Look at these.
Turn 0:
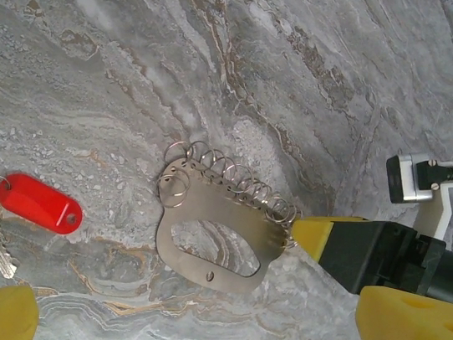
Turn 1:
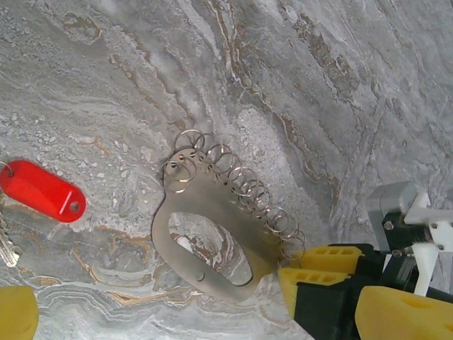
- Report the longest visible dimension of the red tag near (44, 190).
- about 5.0 centimetres
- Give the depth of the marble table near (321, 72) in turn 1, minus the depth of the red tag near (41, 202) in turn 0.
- 14.6 centimetres
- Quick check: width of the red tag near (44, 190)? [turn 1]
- about 2.2 centimetres
